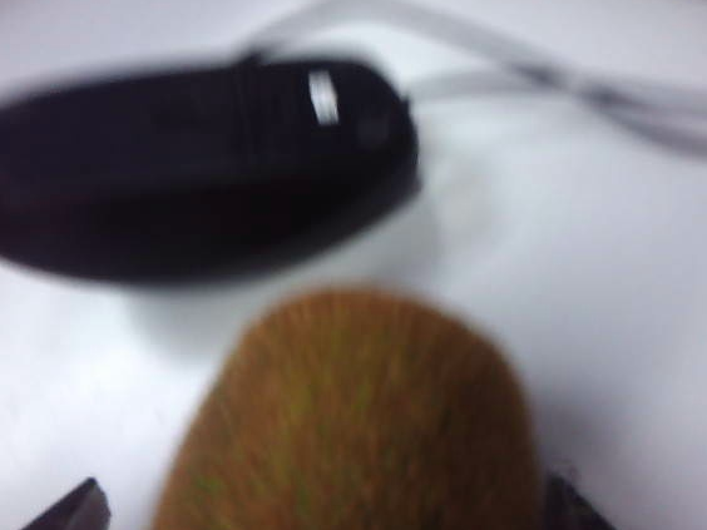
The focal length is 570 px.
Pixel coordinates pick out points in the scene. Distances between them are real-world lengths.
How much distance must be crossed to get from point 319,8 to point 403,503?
17.4 cm

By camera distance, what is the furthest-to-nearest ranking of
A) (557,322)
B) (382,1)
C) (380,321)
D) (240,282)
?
(382,1), (240,282), (557,322), (380,321)

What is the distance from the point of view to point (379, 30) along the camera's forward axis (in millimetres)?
182

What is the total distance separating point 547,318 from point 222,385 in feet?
0.235

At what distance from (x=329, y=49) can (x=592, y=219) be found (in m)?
0.102

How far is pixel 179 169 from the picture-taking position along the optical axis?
0.122 meters

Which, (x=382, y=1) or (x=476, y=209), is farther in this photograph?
(x=382, y=1)

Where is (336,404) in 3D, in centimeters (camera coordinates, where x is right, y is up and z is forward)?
(-0.2, -1.8, 7.3)

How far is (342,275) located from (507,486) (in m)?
0.074

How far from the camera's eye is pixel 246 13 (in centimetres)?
20.5

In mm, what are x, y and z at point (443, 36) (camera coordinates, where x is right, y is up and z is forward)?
(27, 69, 172)

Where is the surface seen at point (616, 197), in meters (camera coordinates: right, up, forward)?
(0.061, 0.016, 0.131)

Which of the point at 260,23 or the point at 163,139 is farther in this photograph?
the point at 260,23

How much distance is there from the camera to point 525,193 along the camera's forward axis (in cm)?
13.8

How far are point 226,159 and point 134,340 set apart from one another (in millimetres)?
56

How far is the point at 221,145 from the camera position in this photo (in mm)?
125

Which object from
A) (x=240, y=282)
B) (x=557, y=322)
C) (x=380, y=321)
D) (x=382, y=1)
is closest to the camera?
(x=380, y=321)

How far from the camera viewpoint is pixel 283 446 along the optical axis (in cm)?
7.0

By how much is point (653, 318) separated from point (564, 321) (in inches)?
0.68

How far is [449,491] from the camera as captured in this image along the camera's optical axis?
0.070 m

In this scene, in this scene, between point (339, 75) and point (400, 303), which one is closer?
point (400, 303)

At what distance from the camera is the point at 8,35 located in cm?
24.2

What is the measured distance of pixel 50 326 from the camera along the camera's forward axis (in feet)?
0.518
